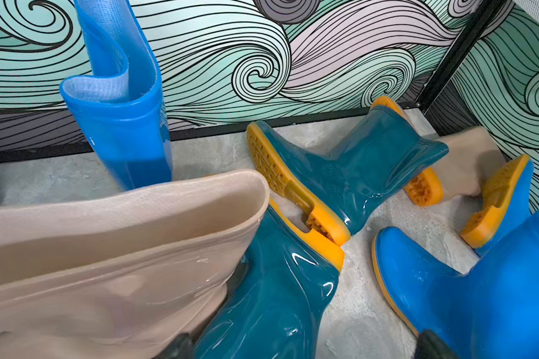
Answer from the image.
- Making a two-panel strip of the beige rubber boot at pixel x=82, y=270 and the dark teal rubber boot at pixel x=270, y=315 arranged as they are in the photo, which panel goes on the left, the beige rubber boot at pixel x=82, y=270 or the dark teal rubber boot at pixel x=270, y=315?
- The beige rubber boot.
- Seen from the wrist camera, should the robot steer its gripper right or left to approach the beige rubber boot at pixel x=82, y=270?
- Left.
